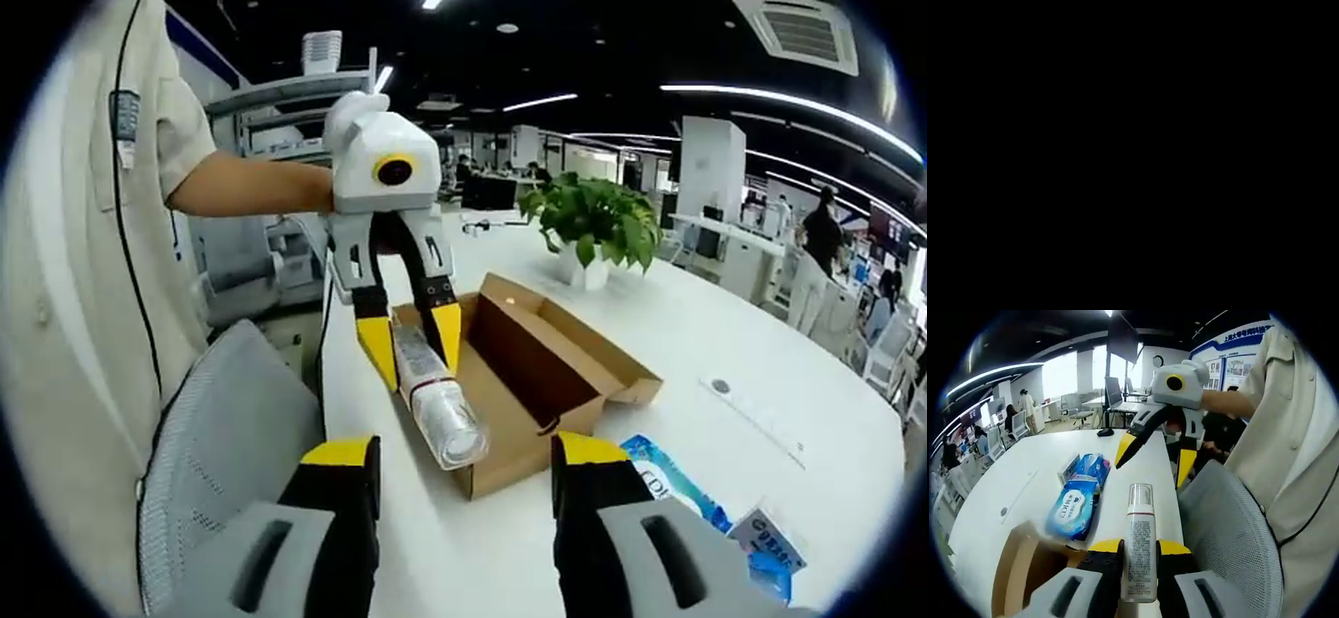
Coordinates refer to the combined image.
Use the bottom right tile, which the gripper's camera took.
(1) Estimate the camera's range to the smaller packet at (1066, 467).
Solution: 0.389 m.
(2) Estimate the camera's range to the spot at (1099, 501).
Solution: 0.370 m.
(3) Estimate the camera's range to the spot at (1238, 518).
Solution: 0.213 m.
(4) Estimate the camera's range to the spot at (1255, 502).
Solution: 0.187 m.
